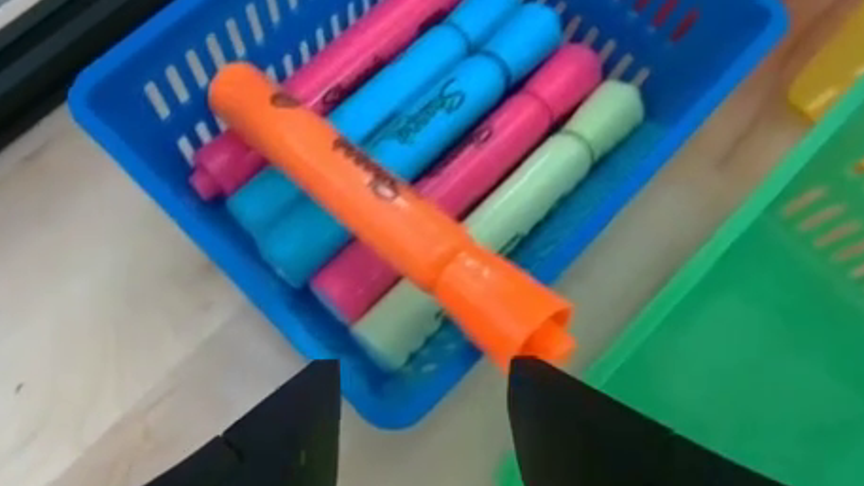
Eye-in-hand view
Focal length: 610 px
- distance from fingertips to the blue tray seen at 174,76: 0.114 m
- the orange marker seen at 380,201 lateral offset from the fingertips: left by 0.009 m
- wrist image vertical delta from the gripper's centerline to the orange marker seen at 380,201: up by 0.025 m
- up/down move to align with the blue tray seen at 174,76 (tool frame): up by 0.051 m
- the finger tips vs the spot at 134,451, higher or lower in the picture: higher
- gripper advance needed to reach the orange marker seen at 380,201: 0.038 m
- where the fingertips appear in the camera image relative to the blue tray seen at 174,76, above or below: below
